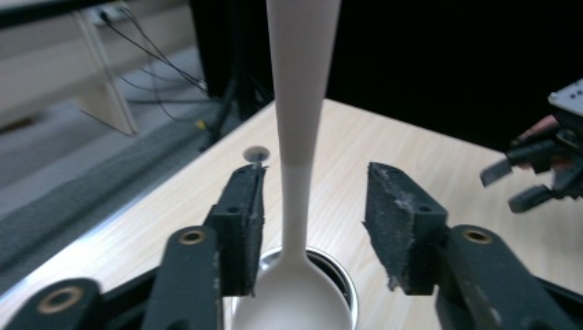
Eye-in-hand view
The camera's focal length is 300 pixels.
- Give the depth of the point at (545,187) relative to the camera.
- approximately 32.8 cm
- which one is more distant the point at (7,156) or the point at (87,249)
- the point at (7,156)
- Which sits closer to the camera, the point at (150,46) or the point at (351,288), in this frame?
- the point at (351,288)
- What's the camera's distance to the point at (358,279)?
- approximately 37.8 cm
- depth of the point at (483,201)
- approximately 47.9 cm
